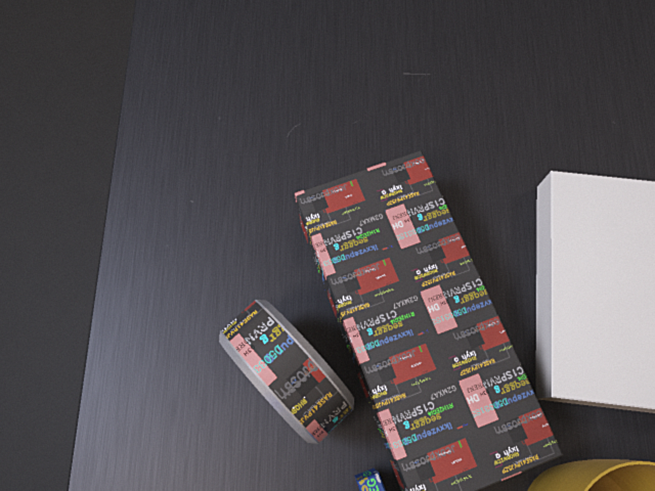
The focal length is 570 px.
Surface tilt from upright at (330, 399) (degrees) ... 44
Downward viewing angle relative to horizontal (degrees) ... 73
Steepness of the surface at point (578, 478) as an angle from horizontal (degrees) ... 89
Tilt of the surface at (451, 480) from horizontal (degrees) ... 0
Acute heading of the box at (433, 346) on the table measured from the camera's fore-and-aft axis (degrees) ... 20
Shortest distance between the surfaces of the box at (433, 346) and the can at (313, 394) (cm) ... 1.0
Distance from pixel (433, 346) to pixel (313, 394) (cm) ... 7.8
